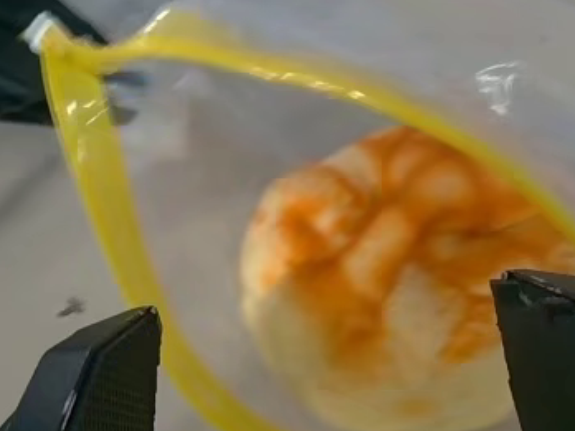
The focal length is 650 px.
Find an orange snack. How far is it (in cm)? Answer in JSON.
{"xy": [377, 248], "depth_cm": 14.4}
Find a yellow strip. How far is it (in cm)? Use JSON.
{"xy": [71, 63], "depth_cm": 13.3}
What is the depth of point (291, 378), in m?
0.154
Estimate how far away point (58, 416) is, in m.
0.067
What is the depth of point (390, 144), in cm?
15.4
